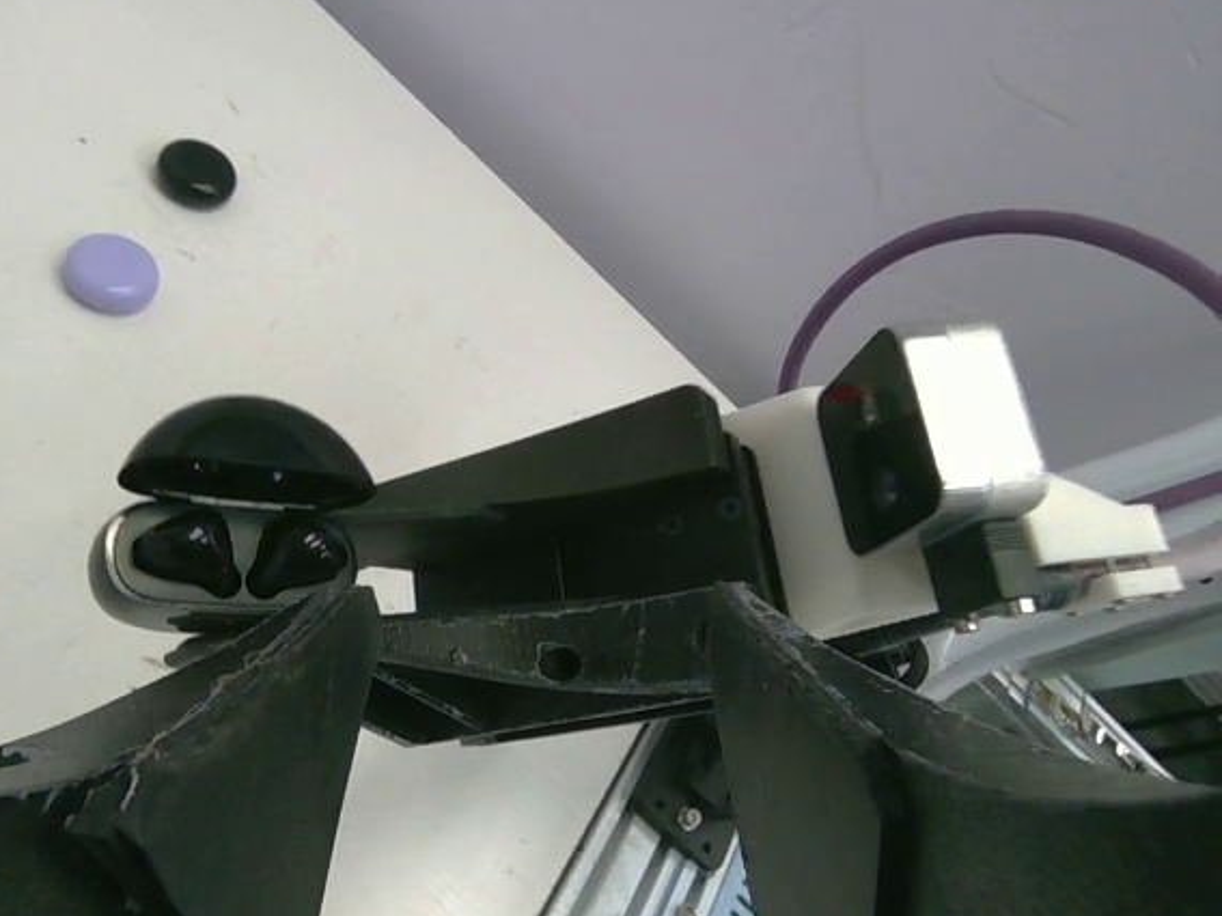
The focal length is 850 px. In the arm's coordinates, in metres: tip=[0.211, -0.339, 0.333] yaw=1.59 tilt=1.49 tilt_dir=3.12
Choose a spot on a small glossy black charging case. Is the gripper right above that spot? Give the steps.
Small glossy black charging case: at (233, 542)
Going straight down, the gripper lands at: (442, 674)
Error right in the image: about -0.049 m
Error up in the image: about 0.010 m
Image right, in the arm's axes = (cos(yaw), sin(yaw)) = (cos(1.59), sin(1.59)) = (-0.019, 1.000)
Image up, in the arm's axes = (-sin(yaw), cos(yaw)) = (-1.000, -0.019)
Move = error right * image right + error up * image up = -0.049 * (-0.019, 1.000) + 0.010 * (-1.000, -0.019) = (-0.009, -0.049) m
Goal = tip + move = (0.211, -0.339) + (-0.009, -0.049) = (0.202, -0.388) m
Length of the move = sqrt((-0.009)^2 + (-0.049)^2) = 0.050 m
Lined up (within 0.02 m)? 0.050 >= 0.02, so no
